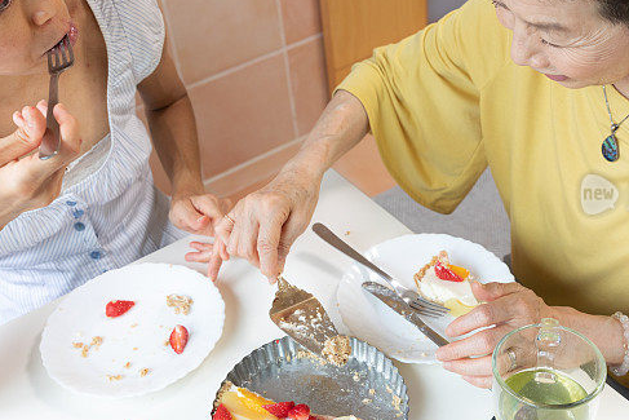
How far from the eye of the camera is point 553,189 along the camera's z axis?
1.21 meters

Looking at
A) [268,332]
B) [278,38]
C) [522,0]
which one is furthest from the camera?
[278,38]

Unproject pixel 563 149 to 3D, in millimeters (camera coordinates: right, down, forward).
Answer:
(373, -91, 1170)

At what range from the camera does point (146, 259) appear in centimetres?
128

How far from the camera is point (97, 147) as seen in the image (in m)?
1.44

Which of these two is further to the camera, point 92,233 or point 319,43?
point 319,43

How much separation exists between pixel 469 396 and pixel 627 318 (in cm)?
25

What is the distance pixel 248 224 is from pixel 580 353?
0.49m

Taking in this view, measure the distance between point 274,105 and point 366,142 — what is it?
0.45 metres

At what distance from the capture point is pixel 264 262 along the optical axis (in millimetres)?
1130

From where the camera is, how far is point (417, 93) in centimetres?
138

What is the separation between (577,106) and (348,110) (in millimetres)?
395

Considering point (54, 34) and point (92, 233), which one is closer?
point (54, 34)

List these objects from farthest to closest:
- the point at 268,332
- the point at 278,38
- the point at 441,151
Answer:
the point at 278,38, the point at 441,151, the point at 268,332

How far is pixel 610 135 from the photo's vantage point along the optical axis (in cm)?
110

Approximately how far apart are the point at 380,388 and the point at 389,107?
1.90ft

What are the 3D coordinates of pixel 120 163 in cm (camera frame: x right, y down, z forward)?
(-35, -8, 143)

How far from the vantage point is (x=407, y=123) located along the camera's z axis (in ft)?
4.65

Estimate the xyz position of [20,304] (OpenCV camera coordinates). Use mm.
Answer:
(-541, 173, 1490)

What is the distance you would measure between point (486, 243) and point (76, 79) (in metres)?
1.43

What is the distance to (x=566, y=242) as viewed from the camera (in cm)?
122

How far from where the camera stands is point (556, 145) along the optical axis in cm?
118

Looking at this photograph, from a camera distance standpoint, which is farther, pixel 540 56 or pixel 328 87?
pixel 328 87
